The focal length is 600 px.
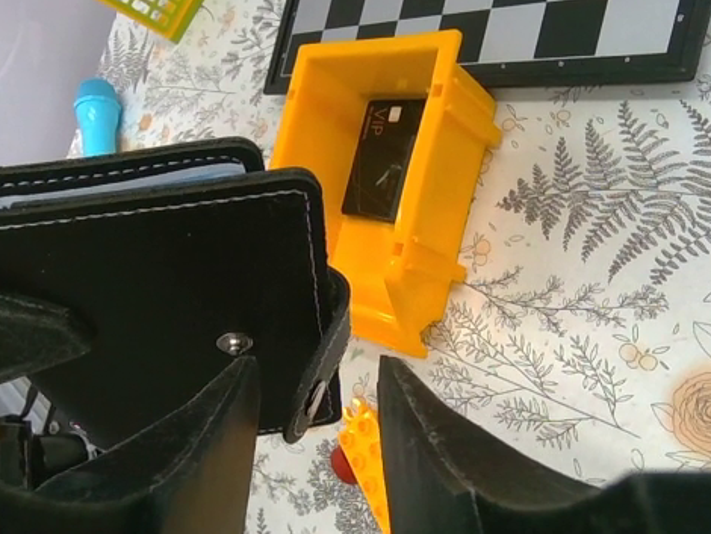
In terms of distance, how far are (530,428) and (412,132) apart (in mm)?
209

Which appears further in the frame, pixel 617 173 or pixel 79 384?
pixel 617 173

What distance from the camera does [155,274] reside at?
125 millimetres

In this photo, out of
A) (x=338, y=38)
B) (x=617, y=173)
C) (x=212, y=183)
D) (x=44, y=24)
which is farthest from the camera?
(x=44, y=24)

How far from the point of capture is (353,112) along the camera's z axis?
0.435 m

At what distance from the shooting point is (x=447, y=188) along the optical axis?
0.352m

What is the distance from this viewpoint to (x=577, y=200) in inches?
13.76

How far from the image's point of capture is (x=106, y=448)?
177 mm

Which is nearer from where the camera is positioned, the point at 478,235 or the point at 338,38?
the point at 478,235

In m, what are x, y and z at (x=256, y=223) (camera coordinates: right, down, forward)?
(-0.020, -0.009, 0.117)

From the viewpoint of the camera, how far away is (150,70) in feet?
2.149

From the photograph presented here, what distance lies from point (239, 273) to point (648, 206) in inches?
10.68

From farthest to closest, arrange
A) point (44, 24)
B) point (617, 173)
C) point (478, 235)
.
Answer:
point (44, 24), point (478, 235), point (617, 173)

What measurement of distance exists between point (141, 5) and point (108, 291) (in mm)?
550

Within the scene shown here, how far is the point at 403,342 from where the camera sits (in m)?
0.353

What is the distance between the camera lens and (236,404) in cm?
10.9

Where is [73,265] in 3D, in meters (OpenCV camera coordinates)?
(-0.058, 0.000, 0.119)

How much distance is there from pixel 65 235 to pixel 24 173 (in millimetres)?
15

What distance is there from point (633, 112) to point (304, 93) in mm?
197

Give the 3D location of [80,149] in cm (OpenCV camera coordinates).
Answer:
(-33.7, -14.5, 71.4)

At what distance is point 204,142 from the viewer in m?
0.118

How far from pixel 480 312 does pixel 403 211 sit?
9.1 centimetres
